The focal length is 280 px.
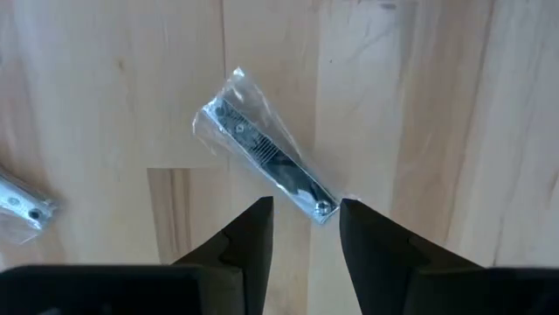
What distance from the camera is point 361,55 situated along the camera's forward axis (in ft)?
0.433

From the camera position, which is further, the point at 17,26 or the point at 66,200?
the point at 66,200

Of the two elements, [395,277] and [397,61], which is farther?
[397,61]

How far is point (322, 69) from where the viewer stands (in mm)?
134

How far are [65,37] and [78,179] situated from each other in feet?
0.229

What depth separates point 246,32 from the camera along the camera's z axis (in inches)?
5.07

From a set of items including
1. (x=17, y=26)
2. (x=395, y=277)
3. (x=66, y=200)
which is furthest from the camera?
(x=66, y=200)

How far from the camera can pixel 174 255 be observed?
162mm

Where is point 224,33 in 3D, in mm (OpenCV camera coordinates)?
(-26, -57, 129)

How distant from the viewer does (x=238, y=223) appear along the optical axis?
0.080 meters

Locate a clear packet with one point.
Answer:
(265, 162)

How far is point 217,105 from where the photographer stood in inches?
5.29

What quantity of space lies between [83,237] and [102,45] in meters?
0.105

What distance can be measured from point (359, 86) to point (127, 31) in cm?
11.1

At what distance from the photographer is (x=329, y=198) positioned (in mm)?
142

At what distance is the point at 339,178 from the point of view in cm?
14.9

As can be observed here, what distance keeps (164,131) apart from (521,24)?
17.5 cm

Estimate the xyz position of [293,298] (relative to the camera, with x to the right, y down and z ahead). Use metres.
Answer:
(0.007, 0.085, 0.171)
